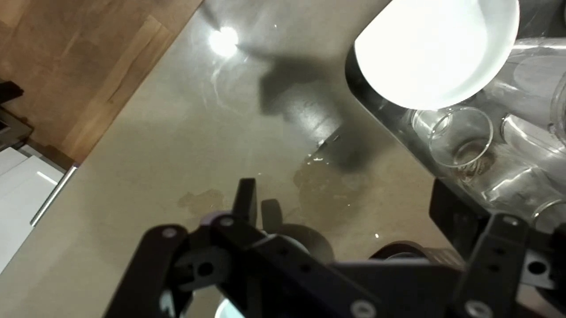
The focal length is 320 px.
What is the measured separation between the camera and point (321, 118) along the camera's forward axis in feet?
0.850

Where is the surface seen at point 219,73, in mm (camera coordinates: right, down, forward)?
(-49, -65, 243)

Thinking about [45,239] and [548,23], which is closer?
[45,239]

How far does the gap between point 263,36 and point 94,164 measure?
17.9 cm

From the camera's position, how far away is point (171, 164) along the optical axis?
10.92 inches

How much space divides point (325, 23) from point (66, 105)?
4.296ft

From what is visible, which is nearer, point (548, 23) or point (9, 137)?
point (548, 23)

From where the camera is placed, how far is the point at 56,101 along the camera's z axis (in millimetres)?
1212

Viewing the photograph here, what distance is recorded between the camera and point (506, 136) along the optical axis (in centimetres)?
45.6

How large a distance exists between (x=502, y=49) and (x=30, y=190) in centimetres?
138.0

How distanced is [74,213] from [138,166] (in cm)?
8.4

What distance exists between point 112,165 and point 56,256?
130 millimetres

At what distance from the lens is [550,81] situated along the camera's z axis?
28.7cm

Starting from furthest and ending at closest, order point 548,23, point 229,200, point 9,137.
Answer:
point 9,137, point 548,23, point 229,200

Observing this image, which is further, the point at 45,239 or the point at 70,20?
the point at 70,20

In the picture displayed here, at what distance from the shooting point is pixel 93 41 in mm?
1113

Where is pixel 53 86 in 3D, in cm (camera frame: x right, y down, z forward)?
(-84.6, -26.8, 118.5)

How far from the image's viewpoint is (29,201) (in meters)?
1.098

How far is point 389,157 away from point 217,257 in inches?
7.87

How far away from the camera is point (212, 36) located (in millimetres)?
231

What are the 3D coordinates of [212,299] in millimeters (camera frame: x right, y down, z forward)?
(-79, 152, 353)

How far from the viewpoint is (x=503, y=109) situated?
0.385 metres

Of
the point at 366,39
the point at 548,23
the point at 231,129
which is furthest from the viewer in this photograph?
the point at 548,23
